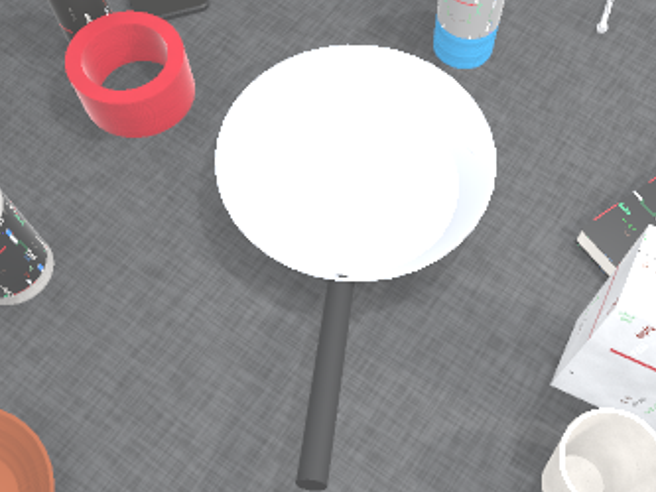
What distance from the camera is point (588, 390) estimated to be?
0.543 m

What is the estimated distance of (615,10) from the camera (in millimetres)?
756

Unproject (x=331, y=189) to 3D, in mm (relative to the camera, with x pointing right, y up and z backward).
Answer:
(4, 50, -661)

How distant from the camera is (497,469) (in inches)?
21.26

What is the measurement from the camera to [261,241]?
1.975 feet

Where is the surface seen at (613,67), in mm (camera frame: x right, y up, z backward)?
(285, 177, -722)

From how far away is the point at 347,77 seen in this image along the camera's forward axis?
2.289ft

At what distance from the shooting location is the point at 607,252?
601 mm

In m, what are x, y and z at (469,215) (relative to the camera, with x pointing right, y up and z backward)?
(0.121, 0.026, -0.611)

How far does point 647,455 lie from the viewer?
1.528ft

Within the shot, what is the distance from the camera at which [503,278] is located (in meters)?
0.617

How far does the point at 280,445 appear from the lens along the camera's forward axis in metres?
0.556
